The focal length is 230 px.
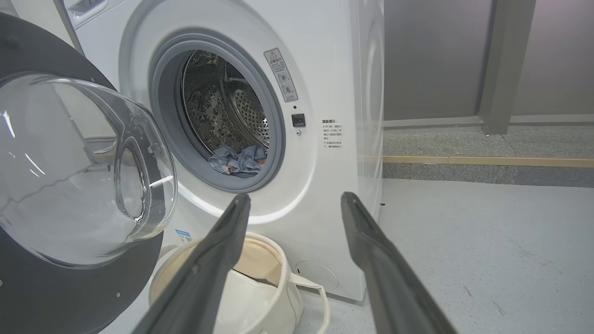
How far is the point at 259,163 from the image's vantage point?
1.903ft

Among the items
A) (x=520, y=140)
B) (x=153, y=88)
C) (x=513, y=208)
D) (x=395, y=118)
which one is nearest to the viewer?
(x=153, y=88)

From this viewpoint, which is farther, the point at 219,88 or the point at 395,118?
the point at 395,118

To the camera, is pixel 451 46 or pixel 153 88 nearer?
pixel 153 88

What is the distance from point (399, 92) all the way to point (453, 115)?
280mm

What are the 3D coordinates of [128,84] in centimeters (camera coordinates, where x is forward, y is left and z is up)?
(51.3, 37.9, 18.5)

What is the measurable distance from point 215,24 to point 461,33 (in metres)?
1.051

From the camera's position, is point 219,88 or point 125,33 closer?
point 125,33

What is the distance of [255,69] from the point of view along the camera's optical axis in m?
0.382

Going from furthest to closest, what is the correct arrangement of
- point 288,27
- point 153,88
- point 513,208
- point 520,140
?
point 520,140, point 513,208, point 153,88, point 288,27

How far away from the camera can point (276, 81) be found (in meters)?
0.380

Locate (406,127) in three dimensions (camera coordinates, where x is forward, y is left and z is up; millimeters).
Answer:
(1218, -597, 203)

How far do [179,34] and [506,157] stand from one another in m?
1.125

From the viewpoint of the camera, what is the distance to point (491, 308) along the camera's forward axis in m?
0.499

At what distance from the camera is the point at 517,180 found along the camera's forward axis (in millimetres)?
850

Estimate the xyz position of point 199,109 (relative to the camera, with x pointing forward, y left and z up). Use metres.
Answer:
(0.622, 0.260, 0.154)

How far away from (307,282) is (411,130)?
104.0 centimetres

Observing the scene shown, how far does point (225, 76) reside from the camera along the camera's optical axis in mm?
774

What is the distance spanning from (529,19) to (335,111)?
102.8 cm

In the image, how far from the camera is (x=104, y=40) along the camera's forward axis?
452 mm

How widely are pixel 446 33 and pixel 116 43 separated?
3.840 feet

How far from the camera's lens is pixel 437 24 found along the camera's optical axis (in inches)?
37.22

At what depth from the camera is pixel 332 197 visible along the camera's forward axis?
42.4 cm
